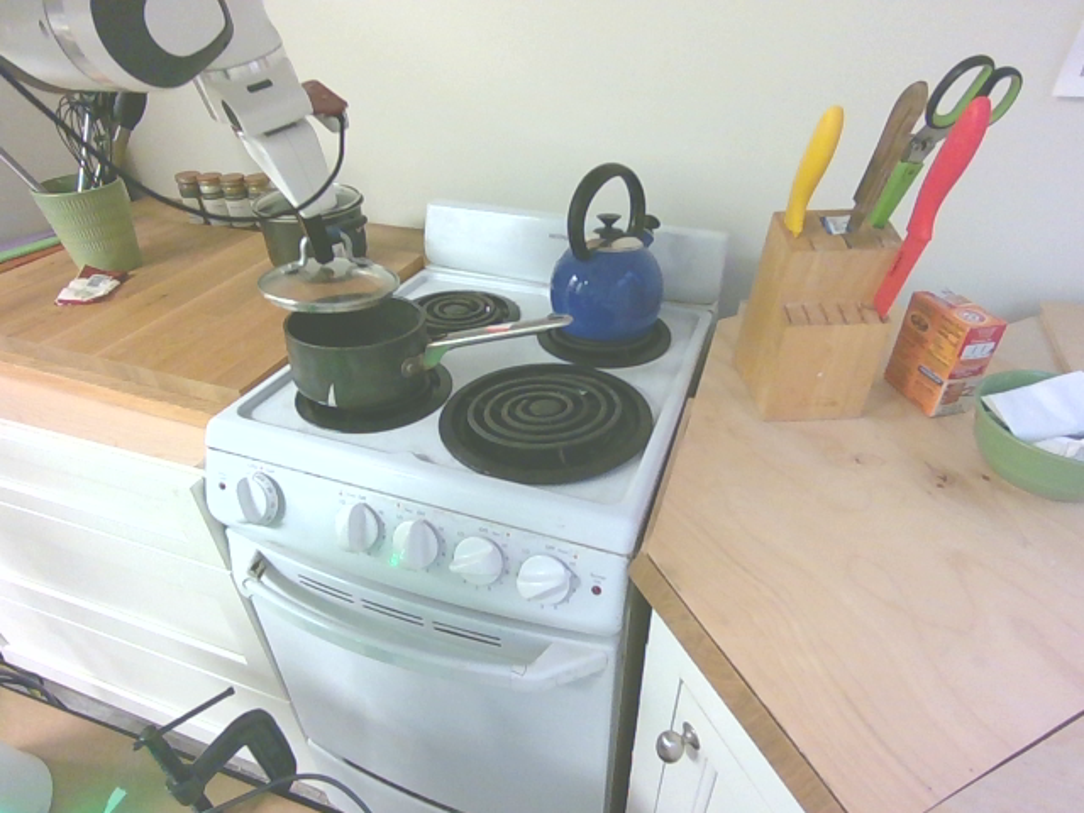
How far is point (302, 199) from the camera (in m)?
0.591
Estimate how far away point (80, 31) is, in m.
0.457
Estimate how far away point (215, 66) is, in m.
0.557
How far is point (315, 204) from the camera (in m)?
0.600
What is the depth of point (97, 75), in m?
0.490
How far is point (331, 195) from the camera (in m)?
0.604
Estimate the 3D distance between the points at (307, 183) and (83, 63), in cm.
17.3
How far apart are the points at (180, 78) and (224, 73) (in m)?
0.066
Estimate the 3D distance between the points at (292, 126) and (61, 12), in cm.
16.6
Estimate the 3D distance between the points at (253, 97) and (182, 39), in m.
0.073
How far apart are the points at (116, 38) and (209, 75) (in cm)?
10.9
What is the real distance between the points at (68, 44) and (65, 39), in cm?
0.3
